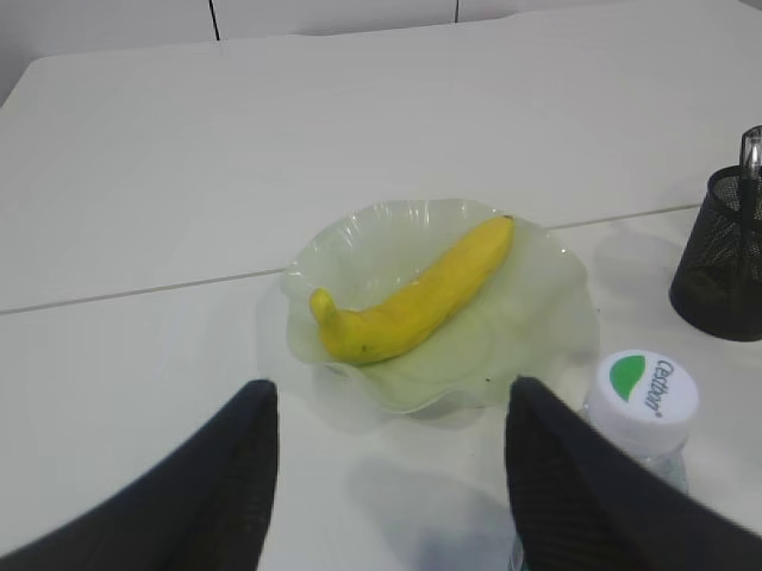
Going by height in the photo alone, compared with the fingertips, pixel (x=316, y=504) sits lower.
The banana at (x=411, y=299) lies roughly 12.0 inches from the fingertips.
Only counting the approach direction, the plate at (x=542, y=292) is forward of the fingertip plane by 12.0 inches.
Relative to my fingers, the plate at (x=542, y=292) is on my right.
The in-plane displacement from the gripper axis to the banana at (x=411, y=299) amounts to 0.7 inches to the right and 3.9 inches down.
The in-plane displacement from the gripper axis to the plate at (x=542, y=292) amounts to 4.5 inches to the right and 3.9 inches down.
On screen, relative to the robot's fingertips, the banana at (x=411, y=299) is higher.
